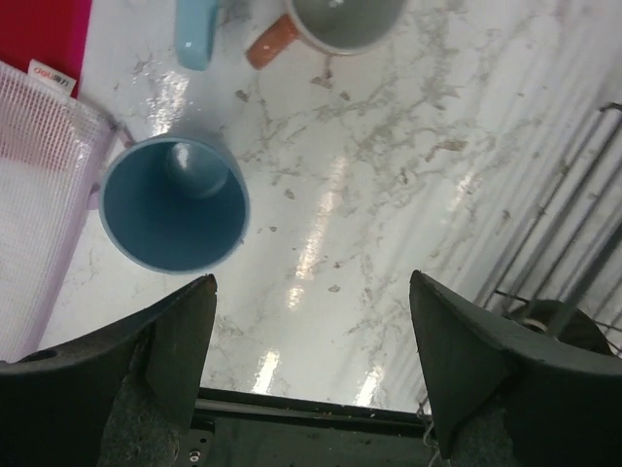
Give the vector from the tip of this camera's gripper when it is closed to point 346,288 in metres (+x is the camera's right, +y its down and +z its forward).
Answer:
(0.030, 0.033, 0.218)

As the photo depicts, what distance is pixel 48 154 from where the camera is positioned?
267mm

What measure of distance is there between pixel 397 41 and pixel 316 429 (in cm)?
40.0

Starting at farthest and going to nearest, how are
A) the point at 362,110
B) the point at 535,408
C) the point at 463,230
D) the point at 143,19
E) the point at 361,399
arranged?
the point at 361,399
the point at 463,230
the point at 362,110
the point at 143,19
the point at 535,408

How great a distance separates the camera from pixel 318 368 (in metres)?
0.40

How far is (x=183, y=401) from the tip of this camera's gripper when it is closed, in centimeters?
6.1

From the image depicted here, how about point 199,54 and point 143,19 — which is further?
point 143,19

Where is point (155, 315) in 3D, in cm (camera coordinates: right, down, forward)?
(-4.2, 2.1, 10.0)

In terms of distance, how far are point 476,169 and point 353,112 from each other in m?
0.13

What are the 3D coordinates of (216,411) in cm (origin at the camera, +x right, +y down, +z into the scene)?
(-10.5, 18.4, 39.6)

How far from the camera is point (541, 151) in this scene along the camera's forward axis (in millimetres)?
349

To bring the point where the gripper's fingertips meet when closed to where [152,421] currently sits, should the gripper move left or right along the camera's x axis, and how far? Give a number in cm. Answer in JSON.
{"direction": "left", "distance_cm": 3.8}

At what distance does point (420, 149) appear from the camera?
1.072 feet

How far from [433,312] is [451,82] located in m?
0.26

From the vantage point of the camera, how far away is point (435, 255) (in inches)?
14.61

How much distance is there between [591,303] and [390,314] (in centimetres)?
24.7

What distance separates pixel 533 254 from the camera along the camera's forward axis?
0.39 meters

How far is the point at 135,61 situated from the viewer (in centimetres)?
26.4

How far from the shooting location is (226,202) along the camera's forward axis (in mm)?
285

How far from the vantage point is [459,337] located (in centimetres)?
9.6

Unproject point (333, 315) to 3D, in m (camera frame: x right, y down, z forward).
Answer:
(0.017, 0.079, 0.377)

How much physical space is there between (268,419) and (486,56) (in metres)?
0.41

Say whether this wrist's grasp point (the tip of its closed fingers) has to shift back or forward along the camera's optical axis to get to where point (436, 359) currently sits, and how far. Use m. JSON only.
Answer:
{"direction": "back", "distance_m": 0.035}

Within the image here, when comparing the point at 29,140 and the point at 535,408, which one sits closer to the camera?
the point at 535,408

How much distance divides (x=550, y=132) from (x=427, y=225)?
5.45 inches

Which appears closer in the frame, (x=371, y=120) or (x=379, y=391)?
(x=371, y=120)

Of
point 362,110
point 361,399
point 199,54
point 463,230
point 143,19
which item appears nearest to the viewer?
point 199,54
